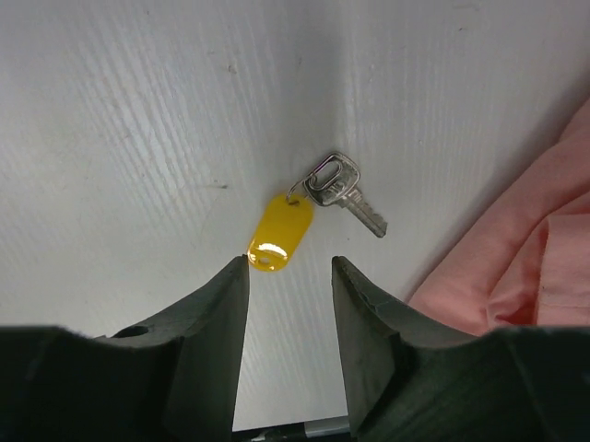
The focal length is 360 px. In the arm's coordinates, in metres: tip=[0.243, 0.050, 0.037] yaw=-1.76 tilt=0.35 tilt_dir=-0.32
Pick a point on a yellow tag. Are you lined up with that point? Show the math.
Yellow tag: pixel (286, 221)
Going straight down, the gripper lands at: (288, 230)
Offset right in the image ≈ -0.001 m
Offset up in the image ≈ 0.004 m
Image right, in the arm's axes = (cos(yaw), sin(yaw)) = (cos(-1.76), sin(-1.76)) = (-0.188, -0.982)
Image up, in the arm's axes = (-sin(yaw), cos(yaw)) = (0.982, -0.188)
Move = offset right × image right + offset up × image up = -0.001 × (-0.188, -0.982) + 0.004 × (0.982, -0.188) = (0.004, 0.000) m
New position = tip + move = (0.243, 0.050) + (0.004, 0.000) = (0.247, 0.050) m
Distance to move = √(0.004² + 0.000²) = 0.004 m
Lined up (within 0.02 m)? 0.004 < 0.02, so yes
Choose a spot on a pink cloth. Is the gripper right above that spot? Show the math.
Pink cloth: pixel (519, 267)
Going straight down, the gripper lands at: (288, 230)
Offset right in the image ≈ 0.099 m
Offset up in the image ≈ -0.006 m
Image right, in the arm's axes = (cos(yaw), sin(yaw)) = (cos(-1.76), sin(-1.76)) = (-0.188, -0.982)
Image up, in the arm's axes = (-sin(yaw), cos(yaw)) = (0.982, -0.188)
Move = offset right × image right + offset up × image up = 0.099 × (-0.188, -0.982) + (-0.006) × (0.982, -0.188) = (-0.025, -0.096) m
New position = tip + move = (0.243, 0.050) + (-0.025, -0.096) = (0.218, -0.046) m
Distance to move = √((-0.025)² + (-0.096)²) = 0.099 m
Lined up (within 0.02 m)? 0.099 ≥ 0.02, so no
